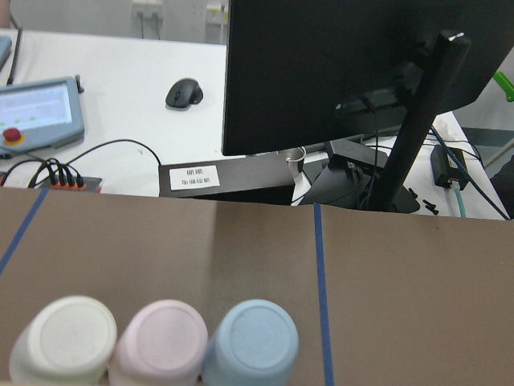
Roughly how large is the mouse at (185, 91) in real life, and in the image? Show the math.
Physical size ≈ 8.6 cm
Edge pixels: (165, 100), (199, 87)
Size in the image = √((199 - 165)² + (100 - 87)²) = 36 px
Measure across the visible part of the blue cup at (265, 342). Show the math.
Physical size ≈ 6.3 cm
Edge pixels: (210, 342), (298, 342)
Size in the image = 298 - 210 = 88 px
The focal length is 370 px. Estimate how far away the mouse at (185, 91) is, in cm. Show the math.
Depth = focal length × physical size / size in the image = 370 × 8.6 / 36 = 88.4 cm
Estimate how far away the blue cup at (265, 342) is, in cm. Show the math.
Depth = focal length × physical size / size in the image = 370 × 6.3 / 88 = 26.5 cm
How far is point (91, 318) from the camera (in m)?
0.267
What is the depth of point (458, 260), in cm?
50.7
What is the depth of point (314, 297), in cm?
45.6
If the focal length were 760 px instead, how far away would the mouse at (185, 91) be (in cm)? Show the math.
Depth = focal length × physical size / size in the image = 760 × 8.6 / 36 = 181.6 cm
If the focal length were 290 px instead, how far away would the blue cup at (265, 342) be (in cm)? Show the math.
Depth = focal length × physical size / size in the image = 290 × 6.3 / 88 = 20.8 cm
